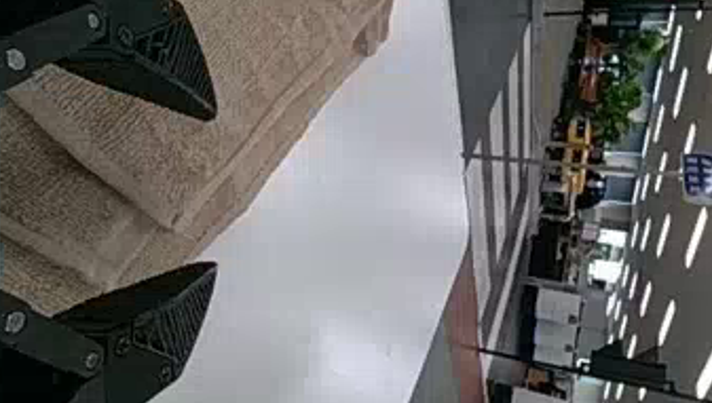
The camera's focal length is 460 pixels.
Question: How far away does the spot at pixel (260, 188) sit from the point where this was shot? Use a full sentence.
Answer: From the lens, the spot at pixel (260, 188) is about 0.29 meters away.

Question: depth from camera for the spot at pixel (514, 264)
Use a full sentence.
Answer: Relative to the camera, the spot at pixel (514, 264) sits at a depth of 7.29 meters.

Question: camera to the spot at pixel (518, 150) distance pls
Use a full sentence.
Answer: Looking through the camera, the spot at pixel (518, 150) is about 6.12 meters away.

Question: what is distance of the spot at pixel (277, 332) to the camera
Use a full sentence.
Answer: Relative to the camera, the spot at pixel (277, 332) sits at a depth of 0.35 meters.

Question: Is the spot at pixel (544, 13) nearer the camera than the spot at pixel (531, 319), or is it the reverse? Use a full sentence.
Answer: Of the spot at pixel (544, 13) and the spot at pixel (531, 319), the shallower in depth is the spot at pixel (544, 13).

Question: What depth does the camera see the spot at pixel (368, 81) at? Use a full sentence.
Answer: The camera depth at the spot at pixel (368, 81) is 0.42 meters.

